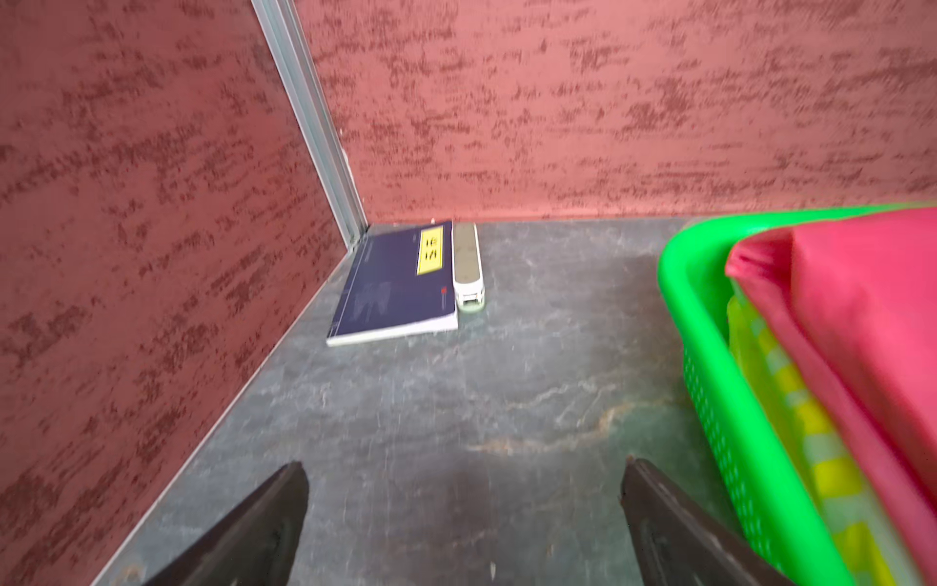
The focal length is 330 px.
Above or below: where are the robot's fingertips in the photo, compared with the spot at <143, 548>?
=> Above
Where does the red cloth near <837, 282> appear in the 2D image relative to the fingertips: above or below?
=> Above
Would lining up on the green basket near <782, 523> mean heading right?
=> Yep
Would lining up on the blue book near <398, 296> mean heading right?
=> Nope
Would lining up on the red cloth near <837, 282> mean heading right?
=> Yep
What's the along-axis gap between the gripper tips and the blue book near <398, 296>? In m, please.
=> 0.252
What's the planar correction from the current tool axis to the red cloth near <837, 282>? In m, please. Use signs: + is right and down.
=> 0.170, -0.024
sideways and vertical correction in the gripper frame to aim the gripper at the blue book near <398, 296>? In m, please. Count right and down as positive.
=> -0.072, 0.077
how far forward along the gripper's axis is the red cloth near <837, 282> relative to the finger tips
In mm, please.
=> 72
